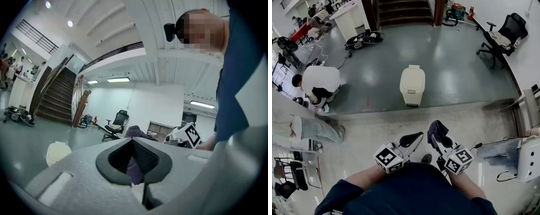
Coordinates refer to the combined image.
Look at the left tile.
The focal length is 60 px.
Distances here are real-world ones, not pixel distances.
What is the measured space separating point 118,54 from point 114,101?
6.474 ft

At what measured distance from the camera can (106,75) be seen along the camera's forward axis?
118.81 inches

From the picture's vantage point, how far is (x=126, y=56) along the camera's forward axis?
1581 mm

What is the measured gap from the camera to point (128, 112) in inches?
96.37

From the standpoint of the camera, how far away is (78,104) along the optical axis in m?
1.954

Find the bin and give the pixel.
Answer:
(57, 152)

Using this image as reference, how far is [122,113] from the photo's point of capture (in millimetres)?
2442

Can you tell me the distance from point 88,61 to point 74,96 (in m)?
4.929

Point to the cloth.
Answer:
(134, 132)

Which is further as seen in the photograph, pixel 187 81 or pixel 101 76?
pixel 101 76

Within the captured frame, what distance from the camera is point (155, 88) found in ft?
7.773

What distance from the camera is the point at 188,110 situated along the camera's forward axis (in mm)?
3136

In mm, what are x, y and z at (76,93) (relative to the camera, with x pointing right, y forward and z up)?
(-2670, 2422, 600)

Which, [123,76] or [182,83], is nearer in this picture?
[182,83]

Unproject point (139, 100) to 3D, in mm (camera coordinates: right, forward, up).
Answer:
(252, 2459, 229)

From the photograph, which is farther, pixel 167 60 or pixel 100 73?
pixel 100 73

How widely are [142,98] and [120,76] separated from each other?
1511 millimetres

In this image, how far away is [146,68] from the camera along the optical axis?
1.961 metres

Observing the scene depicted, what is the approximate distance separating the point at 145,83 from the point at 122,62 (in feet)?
4.318
